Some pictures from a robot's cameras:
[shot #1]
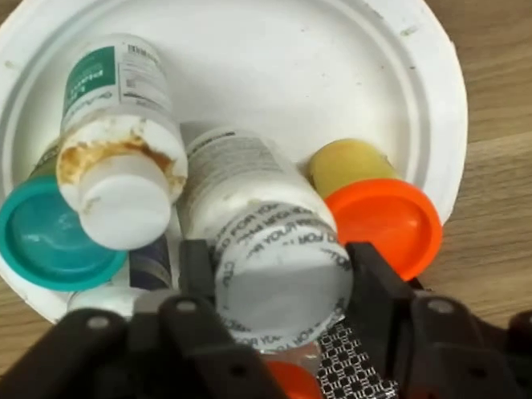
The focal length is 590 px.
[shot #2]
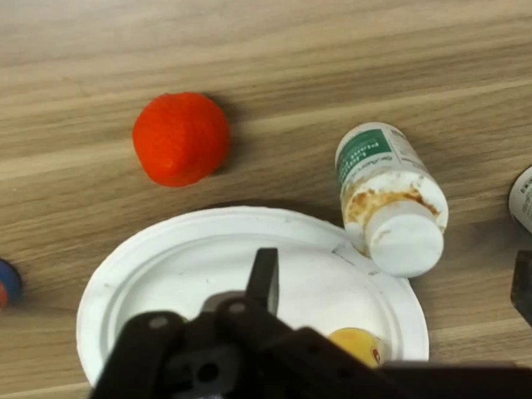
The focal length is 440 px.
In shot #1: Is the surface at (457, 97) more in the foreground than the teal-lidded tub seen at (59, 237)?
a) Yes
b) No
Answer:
b
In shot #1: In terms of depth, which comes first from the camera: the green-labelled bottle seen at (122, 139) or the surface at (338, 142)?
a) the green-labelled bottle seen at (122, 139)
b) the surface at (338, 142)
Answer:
a
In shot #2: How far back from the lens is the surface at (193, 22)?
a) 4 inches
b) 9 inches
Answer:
b
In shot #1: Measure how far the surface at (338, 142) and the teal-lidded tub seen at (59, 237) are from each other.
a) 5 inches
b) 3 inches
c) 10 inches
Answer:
a
